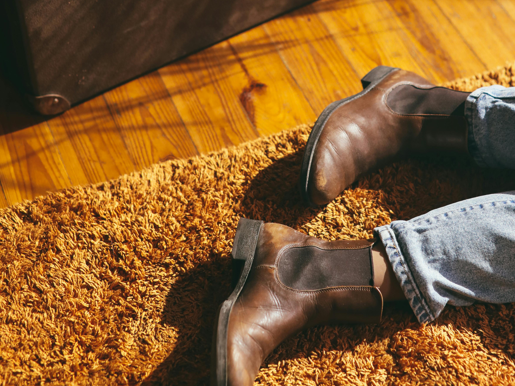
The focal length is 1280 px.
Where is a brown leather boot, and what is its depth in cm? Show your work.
Position in the image: (284, 301)
Endpoints: (210, 376), (371, 241)
Apparent size = sqrt((371 - 210)**2 + (376 - 241)**2) = 210 px
Physical size ~ 28.1 cm
Distance from the camera = focal length * physical size / apparent size = 1280 * 28.1 / 210 = 171.3 cm
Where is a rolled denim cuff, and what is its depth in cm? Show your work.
Position in the image: (403, 274)
Endpoints: (380, 226), (427, 321)
Apparent size = sqrt((427 - 380)**2 + (321 - 226)**2) = 106 px
Physical size ~ 14.4 cm
Distance from the camera = focal length * physical size / apparent size = 1280 * 14.4 / 106 = 173.9 cm
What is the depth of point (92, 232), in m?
1.85
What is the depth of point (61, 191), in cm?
191.8
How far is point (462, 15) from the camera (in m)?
2.23
